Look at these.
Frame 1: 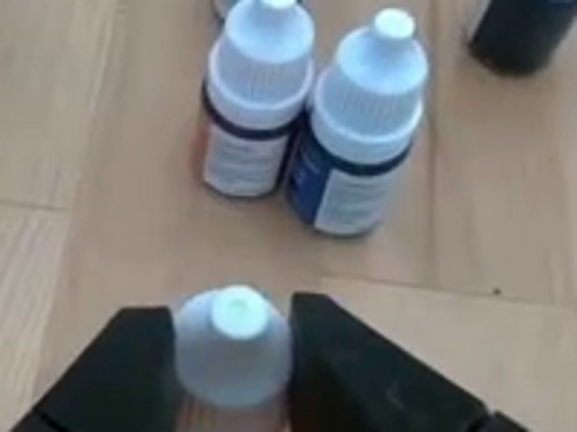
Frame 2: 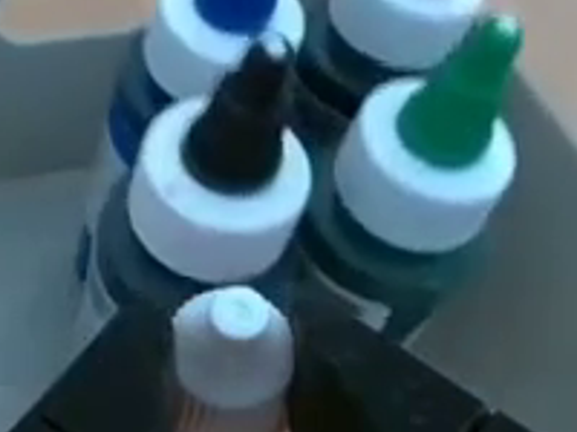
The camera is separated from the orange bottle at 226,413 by 4.1 inches.
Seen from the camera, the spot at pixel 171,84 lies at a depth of 6.4 inches.
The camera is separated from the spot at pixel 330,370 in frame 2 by 3.4 inches.
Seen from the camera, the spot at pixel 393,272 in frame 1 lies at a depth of 7.0 inches.
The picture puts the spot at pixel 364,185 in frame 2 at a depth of 6.3 inches.
